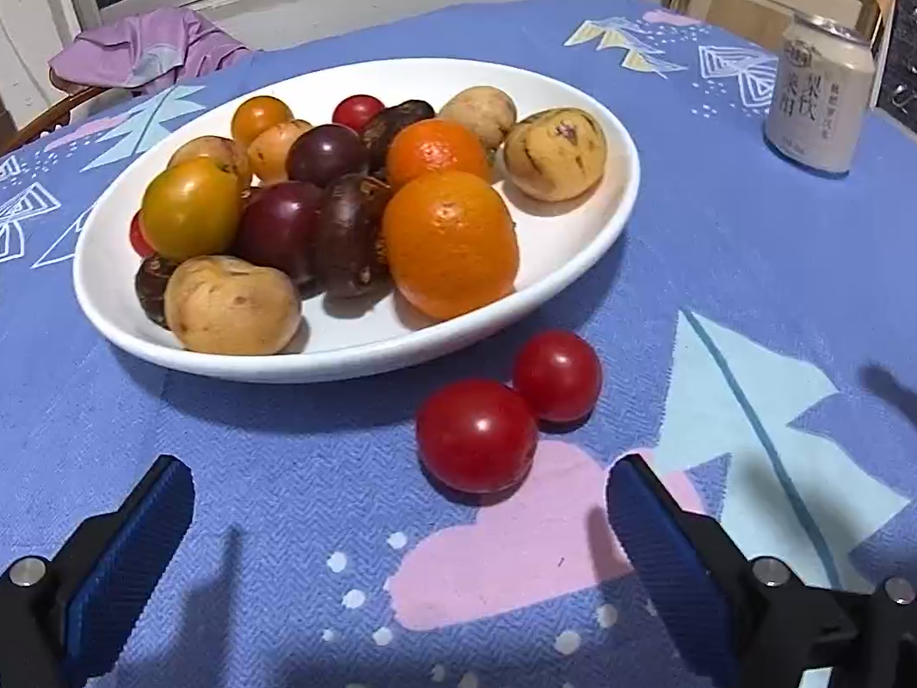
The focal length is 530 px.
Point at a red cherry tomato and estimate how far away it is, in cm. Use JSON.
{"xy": [476, 432], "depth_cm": 12.9}
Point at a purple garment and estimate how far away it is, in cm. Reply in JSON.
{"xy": [141, 51], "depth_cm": 84.8}
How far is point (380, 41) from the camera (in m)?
0.447
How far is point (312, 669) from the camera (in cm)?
11.2
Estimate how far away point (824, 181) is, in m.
0.233
